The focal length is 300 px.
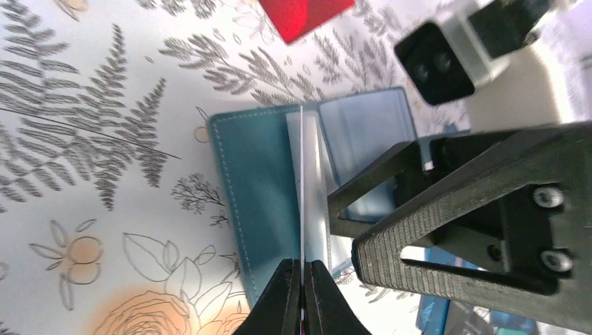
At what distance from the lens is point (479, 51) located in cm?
13.1

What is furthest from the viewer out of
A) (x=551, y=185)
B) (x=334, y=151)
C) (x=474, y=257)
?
(x=334, y=151)

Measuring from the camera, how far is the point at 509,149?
3.97 inches

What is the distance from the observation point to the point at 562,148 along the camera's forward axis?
0.300 ft

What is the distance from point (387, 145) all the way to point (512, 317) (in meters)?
0.243

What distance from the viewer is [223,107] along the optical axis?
6.07 inches

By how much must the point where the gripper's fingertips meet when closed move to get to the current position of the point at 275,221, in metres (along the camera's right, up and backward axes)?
(-0.013, 0.006, -0.064)

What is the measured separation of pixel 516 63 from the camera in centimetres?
13.1

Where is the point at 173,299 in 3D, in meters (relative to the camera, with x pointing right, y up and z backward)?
(-0.053, -0.057, -0.128)

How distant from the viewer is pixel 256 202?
0.154 meters

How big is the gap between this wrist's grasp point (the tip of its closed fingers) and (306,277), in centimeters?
1.6

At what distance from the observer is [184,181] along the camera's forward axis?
5.43 inches

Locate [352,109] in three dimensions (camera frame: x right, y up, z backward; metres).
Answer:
(0.038, 0.038, -0.205)

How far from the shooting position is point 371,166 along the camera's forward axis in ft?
0.588

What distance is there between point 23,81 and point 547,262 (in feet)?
0.636

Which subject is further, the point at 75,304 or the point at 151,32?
the point at 151,32

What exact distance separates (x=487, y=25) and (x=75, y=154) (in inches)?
6.90

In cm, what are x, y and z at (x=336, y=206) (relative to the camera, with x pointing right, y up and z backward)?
(2.2, -2.3, -17.0)

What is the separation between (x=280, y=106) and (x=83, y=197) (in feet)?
0.343

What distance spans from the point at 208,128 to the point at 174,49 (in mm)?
40

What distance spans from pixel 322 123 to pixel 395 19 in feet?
0.461

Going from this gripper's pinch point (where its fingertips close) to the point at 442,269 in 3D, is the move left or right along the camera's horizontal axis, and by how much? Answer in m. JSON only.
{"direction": "right", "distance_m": 0.048}

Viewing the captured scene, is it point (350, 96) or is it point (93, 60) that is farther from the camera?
point (350, 96)

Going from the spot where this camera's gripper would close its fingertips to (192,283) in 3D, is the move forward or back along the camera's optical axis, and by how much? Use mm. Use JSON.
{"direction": "forward", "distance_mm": 39}

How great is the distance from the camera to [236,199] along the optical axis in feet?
0.488

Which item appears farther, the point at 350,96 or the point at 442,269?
the point at 350,96

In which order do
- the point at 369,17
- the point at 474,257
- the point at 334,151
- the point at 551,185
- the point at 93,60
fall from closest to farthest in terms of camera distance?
the point at 551,185, the point at 93,60, the point at 474,257, the point at 334,151, the point at 369,17
